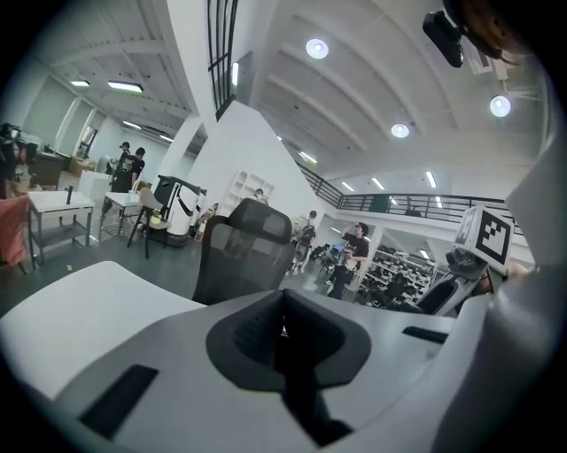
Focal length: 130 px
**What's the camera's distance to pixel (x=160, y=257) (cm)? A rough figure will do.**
147

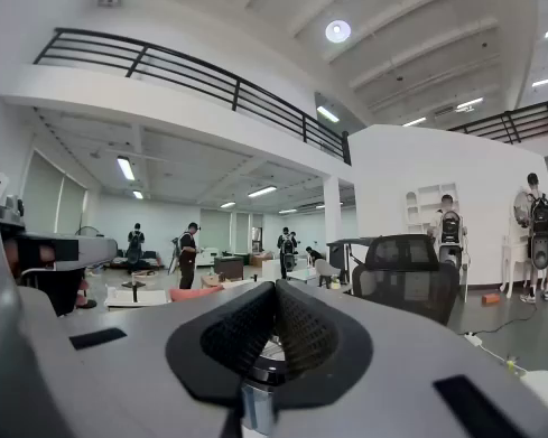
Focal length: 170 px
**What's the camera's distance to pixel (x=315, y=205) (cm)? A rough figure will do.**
611

